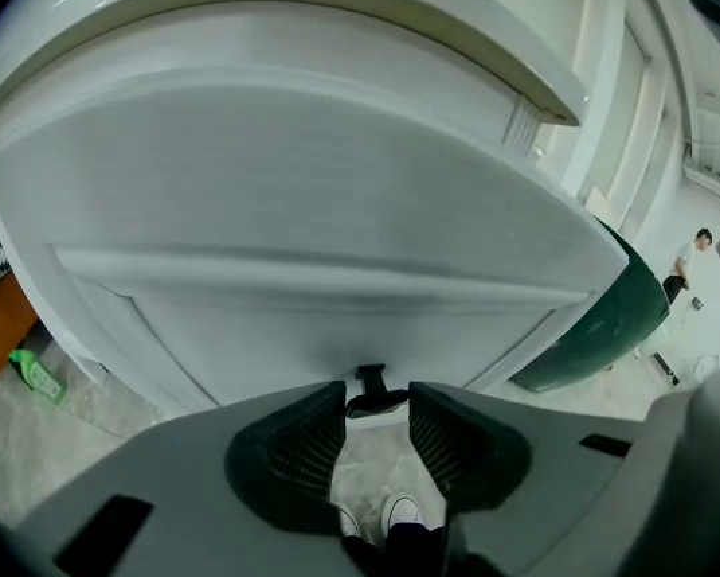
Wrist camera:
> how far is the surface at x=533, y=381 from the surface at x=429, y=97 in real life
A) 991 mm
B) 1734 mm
A
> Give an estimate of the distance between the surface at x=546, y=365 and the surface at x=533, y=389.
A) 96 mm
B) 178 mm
B
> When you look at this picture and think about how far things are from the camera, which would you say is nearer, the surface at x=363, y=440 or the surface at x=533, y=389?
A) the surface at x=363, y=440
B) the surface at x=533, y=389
A
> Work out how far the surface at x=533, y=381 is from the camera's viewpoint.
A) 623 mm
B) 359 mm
A
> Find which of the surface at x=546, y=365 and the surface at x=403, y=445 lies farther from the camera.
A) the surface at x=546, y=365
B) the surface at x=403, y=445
A
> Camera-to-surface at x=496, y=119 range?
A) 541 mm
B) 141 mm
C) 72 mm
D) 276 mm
B
